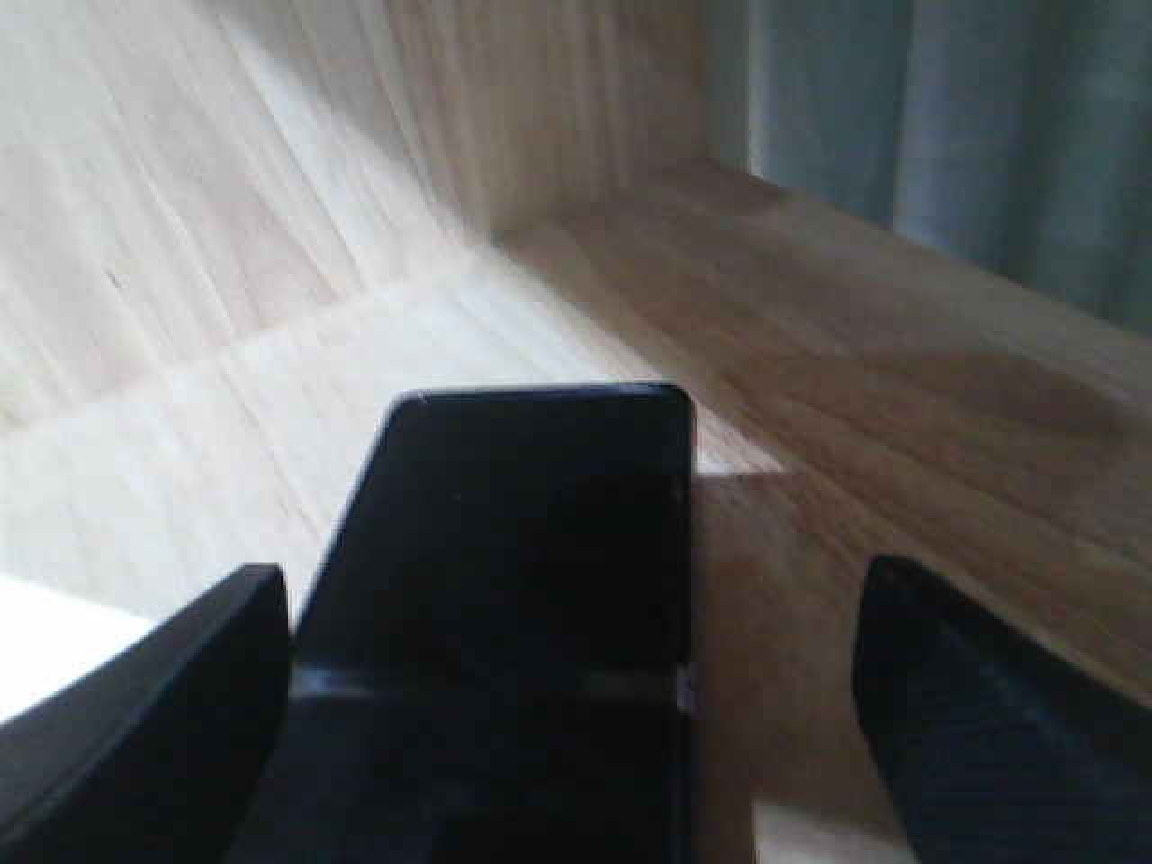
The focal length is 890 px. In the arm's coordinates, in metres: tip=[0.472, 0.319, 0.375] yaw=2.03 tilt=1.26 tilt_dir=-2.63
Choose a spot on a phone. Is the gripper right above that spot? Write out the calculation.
Phone: at (490, 710)
Spot straight below the gripper: (607, 757)
Error right in the image ~ -0.020 m
Error up in the image ~ 0.011 m
Image right, in the arm's axes = (cos(yaw), sin(yaw)) = (cos(2.03), sin(2.03)) = (-0.443, 0.896)
Image up, in the arm's axes = (-sin(yaw), cos(yaw)) = (-0.896, -0.443)
Move = error right * image right + error up * image up = -0.020 * (-0.443, 0.896) + 0.011 * (-0.896, -0.443) = (-0.001, -0.023) m
Goal = tip + move = (0.472, 0.319) + (-0.001, -0.023) = (0.471, 0.296) m
Length of the move = sqrt((-0.001)**2 + (-0.023)**2) = 0.023 m
Lined up (within 0.02 m)? 0.023 >= 0.02, so no
